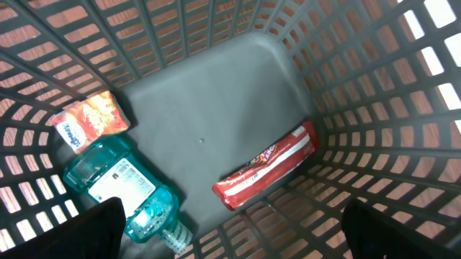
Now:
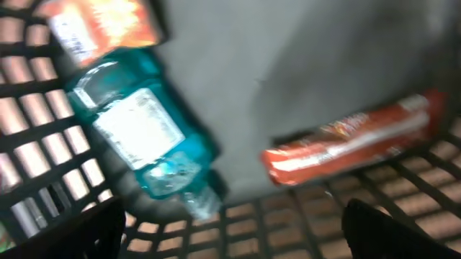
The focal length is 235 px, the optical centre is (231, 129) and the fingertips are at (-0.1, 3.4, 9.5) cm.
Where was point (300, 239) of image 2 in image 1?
[258, 244]
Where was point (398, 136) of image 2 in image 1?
[297, 153]
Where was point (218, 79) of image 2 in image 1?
[173, 144]
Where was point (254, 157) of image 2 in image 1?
[211, 193]
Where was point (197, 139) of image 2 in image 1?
[166, 188]
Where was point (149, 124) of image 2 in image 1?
[129, 183]
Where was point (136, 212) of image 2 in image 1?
out of view
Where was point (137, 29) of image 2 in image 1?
[114, 122]
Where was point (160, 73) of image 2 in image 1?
[132, 148]
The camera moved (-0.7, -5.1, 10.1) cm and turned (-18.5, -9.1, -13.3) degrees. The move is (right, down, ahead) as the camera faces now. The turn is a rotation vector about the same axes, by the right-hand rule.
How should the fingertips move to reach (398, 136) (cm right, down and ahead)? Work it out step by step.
In image 1: (297, 153)
Lens distortion: small
Corrected for the turn = (297, 153) rotated by (18.5, 9.1, 13.3) degrees = (341, 96)
Disparity in x = 341 - 398 = -57 px
Pixels from centre = 341 - 231 = 110 px
Depth = (focal length × move right - pixels from centre × move ahead) / disparity = (235 × (-0.7) - 110 × 10.1) / (-57) = (-164.5 - 1111) / (-57) = -1275.5 / (-57) = 22.4 cm
Right of the camera ≈ 16.2 cm
Down from the camera ≈ 0.6 cm
Offset = (right, down, depth) - fingertips = (16.2, 0.6, 22.4) - (-0.1, 3.4, 9.5) = (16.3, -2.8, 12.9) cm
Between the fingers? no
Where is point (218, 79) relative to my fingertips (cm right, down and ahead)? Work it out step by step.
In image 1: (173, 144)
Lens distortion: small
Corrected for the turn = (173, 144) rotated by (18.5, 9.1, 13.3) degrees = (217, 58)
Disparity in y = 58 - 79 = -21 px
Pixels from centre = 58 - 129 = -71 px
Depth = (focal length × move down - pixels from centre × move ahead) / disparity = (235 × (-5.1) - (-71) × 10.1) / (-21) = (-1198.5 - (-717.1)) / (-21) = -481.4 / (-21) = 22.9 cm
Right of the camera = (x - centre x) × depth / focal length = (218 - 231) × 22.9 / 235 = -1.3 cm
Down from the camera = (y - centre y) × depth / focal length = (79 - 129) × 22.9 / 235 = -4.9 cm
Offset = (right, down, depth) - fingertips = (-1.3, -4.9, 22.9) - (-0.1, 3.4, 9.5) = (-1.2, -8.3, 13.4) cm
Between the fingers? no
